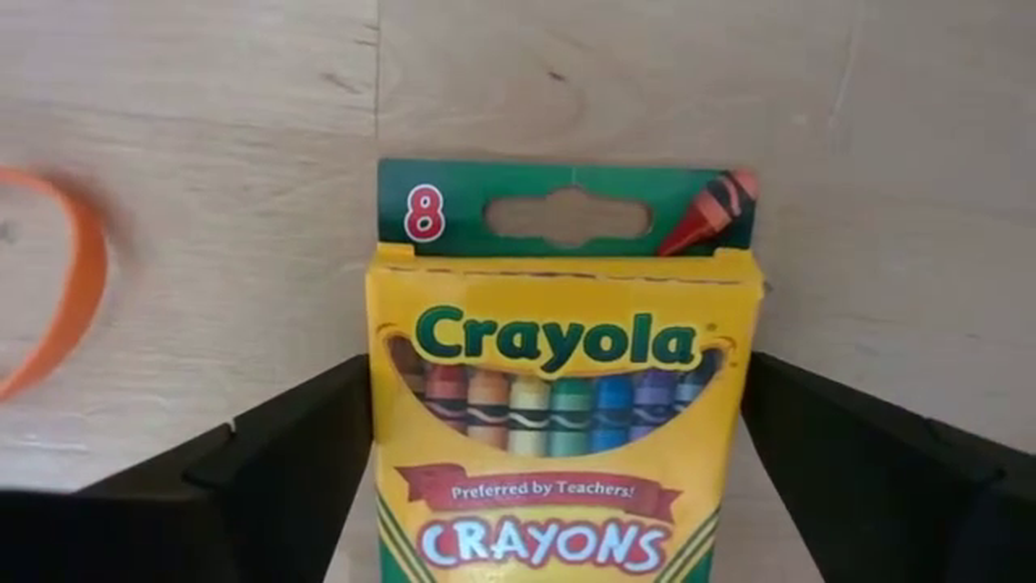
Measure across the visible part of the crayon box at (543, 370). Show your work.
True size: about 6.9 cm
Opposite edges: (373, 370), (745, 370)
Size in the image = 745 - 373 = 372 px
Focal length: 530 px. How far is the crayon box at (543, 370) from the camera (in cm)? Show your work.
Distance from the camera = focal length * true size / size in the image = 530 * 6.9 / 372 = 9.8 cm
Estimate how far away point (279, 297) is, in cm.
10.1
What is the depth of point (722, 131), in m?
0.092
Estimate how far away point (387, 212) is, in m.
0.097
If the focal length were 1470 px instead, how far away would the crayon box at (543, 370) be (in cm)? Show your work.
Distance from the camera = focal length * true size / size in the image = 1470 * 6.9 / 372 = 27.3 cm
